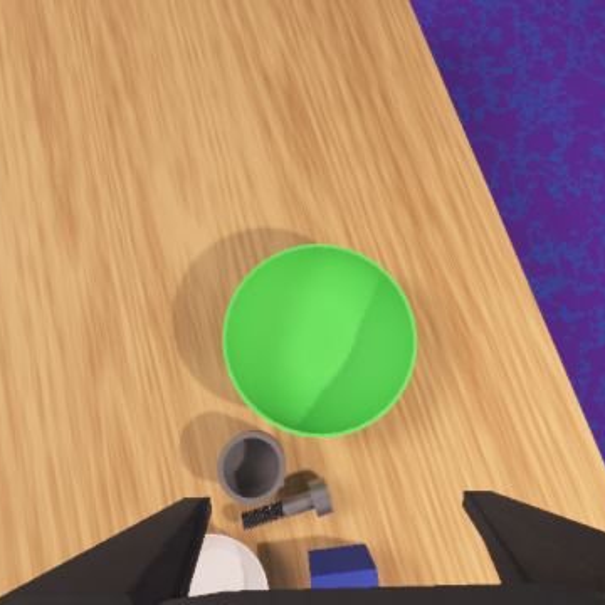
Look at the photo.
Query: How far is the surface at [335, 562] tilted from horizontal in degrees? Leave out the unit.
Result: 90
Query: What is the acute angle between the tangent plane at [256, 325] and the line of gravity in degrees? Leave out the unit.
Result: 45
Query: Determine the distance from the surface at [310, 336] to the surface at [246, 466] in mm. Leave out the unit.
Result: 135
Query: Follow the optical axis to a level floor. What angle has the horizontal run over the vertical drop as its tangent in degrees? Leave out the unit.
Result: 12
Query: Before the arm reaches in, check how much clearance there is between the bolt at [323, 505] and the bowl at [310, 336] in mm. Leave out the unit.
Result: 49
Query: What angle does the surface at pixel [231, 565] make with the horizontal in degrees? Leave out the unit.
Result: 2
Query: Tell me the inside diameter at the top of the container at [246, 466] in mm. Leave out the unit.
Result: 48
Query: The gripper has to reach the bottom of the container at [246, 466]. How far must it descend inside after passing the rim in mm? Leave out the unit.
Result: 37
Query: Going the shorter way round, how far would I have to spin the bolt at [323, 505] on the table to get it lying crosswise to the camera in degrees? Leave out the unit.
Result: 17
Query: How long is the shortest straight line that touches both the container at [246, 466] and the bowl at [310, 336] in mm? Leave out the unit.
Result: 13
